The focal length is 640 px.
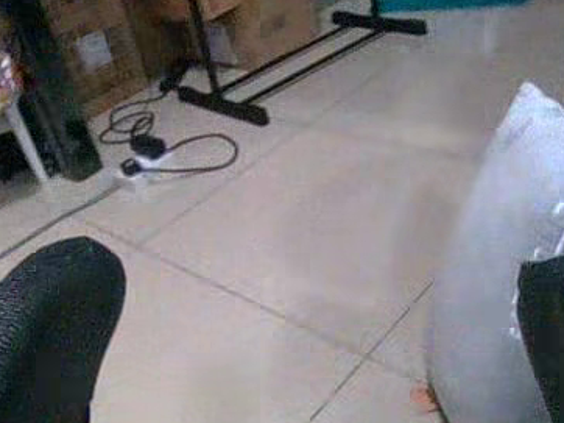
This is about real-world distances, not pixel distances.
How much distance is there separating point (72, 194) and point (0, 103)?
267mm

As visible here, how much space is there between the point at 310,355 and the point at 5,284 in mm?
914

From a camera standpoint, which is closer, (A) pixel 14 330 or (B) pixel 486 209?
(A) pixel 14 330

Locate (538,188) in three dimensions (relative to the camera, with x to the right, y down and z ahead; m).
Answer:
(0.246, -0.022, 0.613)

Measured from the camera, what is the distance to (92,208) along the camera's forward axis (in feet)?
4.736

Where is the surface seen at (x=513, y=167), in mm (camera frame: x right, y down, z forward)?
(238, -45, 660)

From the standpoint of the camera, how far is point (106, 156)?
164.2 cm

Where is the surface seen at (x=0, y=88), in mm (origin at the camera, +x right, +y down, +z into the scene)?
(-607, -267, 1366)

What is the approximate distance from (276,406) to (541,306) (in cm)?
85.9

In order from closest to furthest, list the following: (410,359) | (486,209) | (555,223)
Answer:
(555,223)
(486,209)
(410,359)

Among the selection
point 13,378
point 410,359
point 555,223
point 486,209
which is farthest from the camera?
point 410,359

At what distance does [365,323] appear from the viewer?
100.5 centimetres

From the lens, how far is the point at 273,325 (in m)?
1.039

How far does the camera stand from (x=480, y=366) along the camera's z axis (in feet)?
2.262

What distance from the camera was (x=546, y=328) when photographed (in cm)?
9.1

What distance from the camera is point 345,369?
940 millimetres

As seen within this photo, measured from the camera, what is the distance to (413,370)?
91.6 centimetres

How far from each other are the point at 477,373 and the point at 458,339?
1.69 inches

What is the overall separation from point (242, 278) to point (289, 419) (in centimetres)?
32.0

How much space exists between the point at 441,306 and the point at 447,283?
3.1 centimetres

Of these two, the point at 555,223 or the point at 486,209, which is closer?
the point at 555,223

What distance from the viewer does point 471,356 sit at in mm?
700

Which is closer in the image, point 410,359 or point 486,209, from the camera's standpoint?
point 486,209
